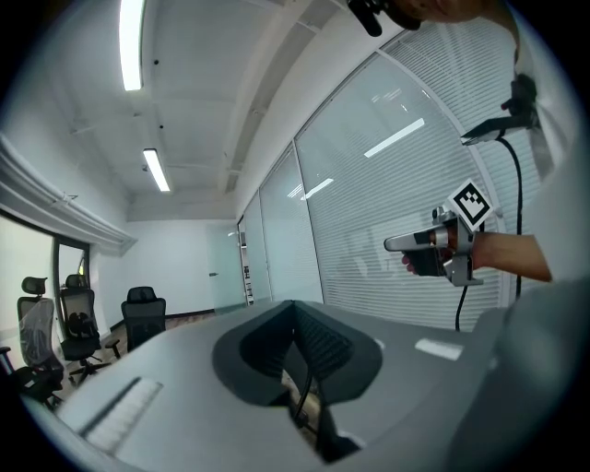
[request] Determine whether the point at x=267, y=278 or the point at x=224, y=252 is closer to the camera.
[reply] point at x=267, y=278
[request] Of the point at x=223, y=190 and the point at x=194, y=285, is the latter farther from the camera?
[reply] No.
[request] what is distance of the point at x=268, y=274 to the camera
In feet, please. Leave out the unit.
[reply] 6.7
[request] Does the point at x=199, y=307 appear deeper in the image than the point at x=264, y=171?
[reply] Yes.
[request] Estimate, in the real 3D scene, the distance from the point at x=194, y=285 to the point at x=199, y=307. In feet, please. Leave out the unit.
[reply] 2.0
